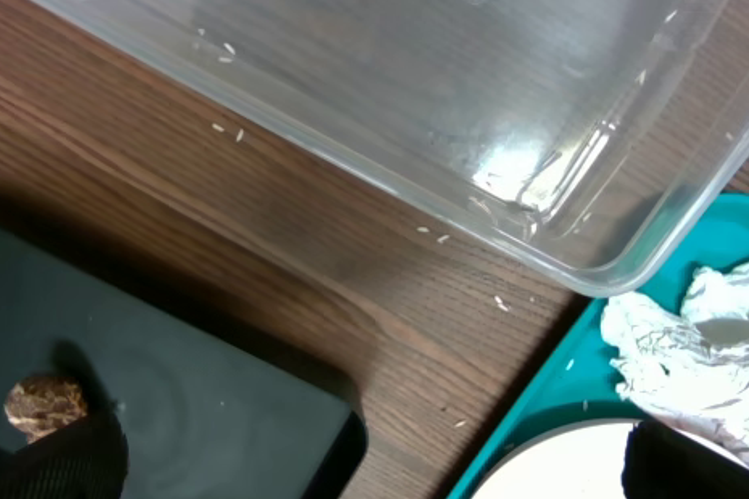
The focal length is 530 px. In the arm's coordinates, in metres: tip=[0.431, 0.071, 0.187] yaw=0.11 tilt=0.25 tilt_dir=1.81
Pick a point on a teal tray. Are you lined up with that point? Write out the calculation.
Teal tray: pixel (746, 229)
Spot straight below the gripper: (385, 243)
Gap right in the image ~ 0.185 m
Gap up in the image ~ 0.014 m
Image right, in the arm's axes = (cos(yaw), sin(yaw)) = (cos(0.11), sin(0.11)) = (0.994, 0.110)
Image up, in the arm's axes = (-sin(yaw), cos(yaw)) = (-0.110, 0.994)
Move = gap right * image right + gap up * image up = 0.185 * (0.994, 0.110) + 0.014 * (-0.110, 0.994) = (0.182, 0.034) m
Target = tip + move = (0.431, 0.071) + (0.182, 0.034) = (0.613, 0.105) m
Length of the move = sqrt(0.182**2 + 0.034**2) = 0.185 m
Lined up (within 0.02 m)? 0.185 >= 0.02, so no
